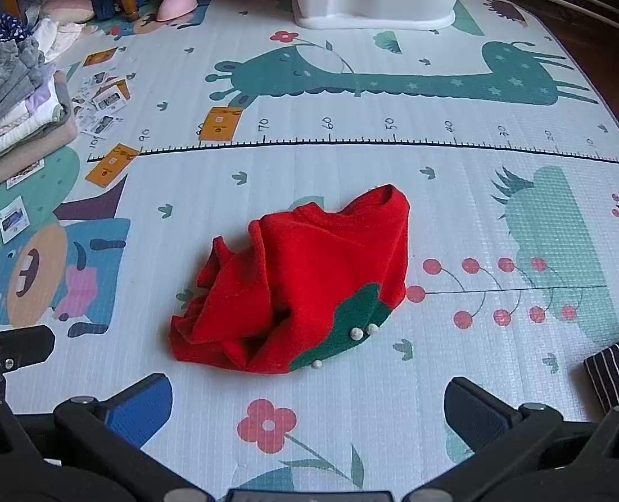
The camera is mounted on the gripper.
Q1. By what amount is the spot at pixel 170,18 deeper than the spot at pixel 30,80?
(1) 38.3 centimeters
(2) 18.4 centimeters
A1. 1

Q2. From the camera's point of view, is the spot at pixel 200,156 or the spot at pixel 122,313 farther away?
(1) the spot at pixel 122,313
(2) the spot at pixel 200,156
A2. 2

Q3. If I'm looking through this camera, how far away is the spot at pixel 506,77?
(1) 48.0 centimeters
(2) 75.5 centimeters
A3. 2

Q4. How far would I have to move to get from the spot at pixel 38,71 to the spot at pixel 200,156 in a straight line?
(1) 18.8 centimeters
(2) 31.8 centimeters
A4. 2

Q5. What's the camera's distance to the spot at pixel 331,142?
(1) 63.3 centimeters
(2) 107.4 centimeters
A5. 1

